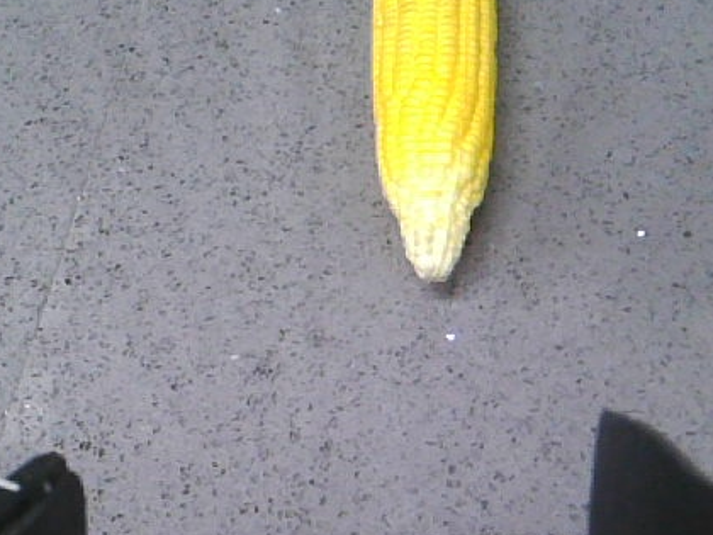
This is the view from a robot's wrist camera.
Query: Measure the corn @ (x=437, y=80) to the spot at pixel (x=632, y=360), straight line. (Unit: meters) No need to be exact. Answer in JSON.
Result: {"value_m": 0.12}
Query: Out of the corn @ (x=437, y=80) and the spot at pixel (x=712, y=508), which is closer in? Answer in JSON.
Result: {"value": "spot at pixel (x=712, y=508)"}
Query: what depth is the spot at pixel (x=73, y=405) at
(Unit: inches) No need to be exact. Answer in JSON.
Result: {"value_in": 11}
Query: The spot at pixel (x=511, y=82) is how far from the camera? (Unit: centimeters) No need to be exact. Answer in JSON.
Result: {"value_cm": 37}
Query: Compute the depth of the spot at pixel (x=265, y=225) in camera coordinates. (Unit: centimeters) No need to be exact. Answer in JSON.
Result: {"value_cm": 32}
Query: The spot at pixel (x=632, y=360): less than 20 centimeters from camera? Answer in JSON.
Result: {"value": false}
